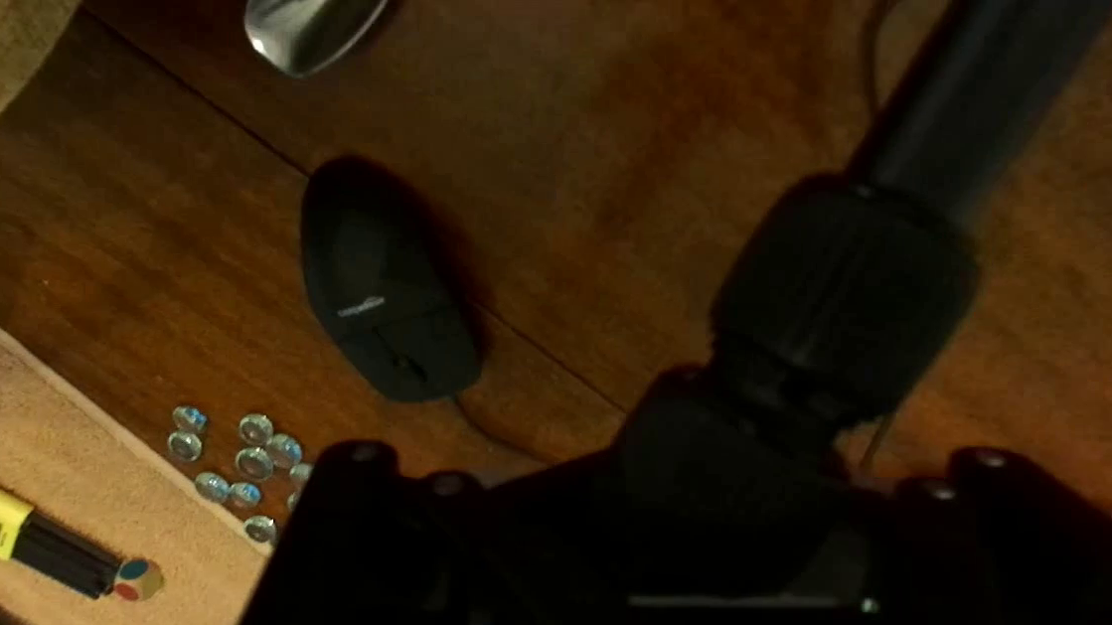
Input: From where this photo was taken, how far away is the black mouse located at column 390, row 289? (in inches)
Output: Approximately 10.9 inches.
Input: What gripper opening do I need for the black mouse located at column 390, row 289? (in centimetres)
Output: I'd put it at 5.7 centimetres.
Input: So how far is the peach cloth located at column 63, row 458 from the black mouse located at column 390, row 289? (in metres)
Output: My estimate is 0.270 metres.
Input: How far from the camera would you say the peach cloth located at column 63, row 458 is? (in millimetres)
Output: That's 422 millimetres.
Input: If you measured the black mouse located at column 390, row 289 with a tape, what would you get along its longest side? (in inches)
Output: Roughly 4.2 inches at its longest.
